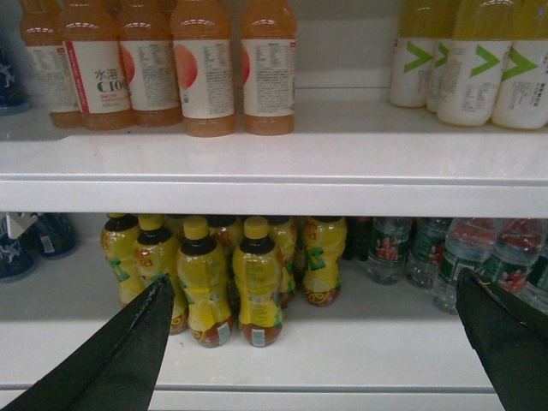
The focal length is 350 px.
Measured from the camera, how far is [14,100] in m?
0.558

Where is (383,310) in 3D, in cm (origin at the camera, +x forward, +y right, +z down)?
(57.8, 17.1, 16.3)

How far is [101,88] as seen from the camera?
0.418 meters

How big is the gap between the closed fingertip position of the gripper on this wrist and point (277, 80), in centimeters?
33.2

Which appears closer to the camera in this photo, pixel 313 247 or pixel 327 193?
pixel 327 193

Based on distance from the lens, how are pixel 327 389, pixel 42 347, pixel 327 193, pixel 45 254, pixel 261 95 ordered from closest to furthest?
pixel 327 193 < pixel 261 95 < pixel 327 389 < pixel 42 347 < pixel 45 254

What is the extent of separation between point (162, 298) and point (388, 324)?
528 millimetres

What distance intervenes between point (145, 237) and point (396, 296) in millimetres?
427

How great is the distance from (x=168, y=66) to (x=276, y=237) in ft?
0.874

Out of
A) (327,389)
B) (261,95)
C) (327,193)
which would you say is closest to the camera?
(327,193)

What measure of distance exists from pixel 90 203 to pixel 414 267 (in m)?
0.517

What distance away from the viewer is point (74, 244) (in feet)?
2.379

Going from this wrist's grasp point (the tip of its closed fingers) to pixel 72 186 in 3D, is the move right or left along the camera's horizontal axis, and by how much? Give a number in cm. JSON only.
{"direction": "left", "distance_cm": 19.6}

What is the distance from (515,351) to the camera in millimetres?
80

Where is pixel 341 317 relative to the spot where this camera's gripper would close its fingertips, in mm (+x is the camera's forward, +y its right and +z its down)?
(465, 90, 148)

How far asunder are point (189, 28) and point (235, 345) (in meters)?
0.424

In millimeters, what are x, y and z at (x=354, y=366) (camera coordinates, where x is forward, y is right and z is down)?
(487, 105, 217)

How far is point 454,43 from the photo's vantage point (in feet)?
1.365

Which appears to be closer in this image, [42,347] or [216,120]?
[216,120]

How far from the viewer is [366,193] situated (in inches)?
11.87

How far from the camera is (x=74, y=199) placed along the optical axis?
310 millimetres

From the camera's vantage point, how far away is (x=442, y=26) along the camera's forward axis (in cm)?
47.5

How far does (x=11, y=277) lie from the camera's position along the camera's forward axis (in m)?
0.645

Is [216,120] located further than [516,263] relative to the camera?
No

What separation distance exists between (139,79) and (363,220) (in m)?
0.421

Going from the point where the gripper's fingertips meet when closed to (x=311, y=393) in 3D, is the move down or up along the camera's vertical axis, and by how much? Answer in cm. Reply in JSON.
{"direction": "down", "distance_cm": 21.7}

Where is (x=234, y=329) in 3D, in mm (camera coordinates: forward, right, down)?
(541, -74, 182)
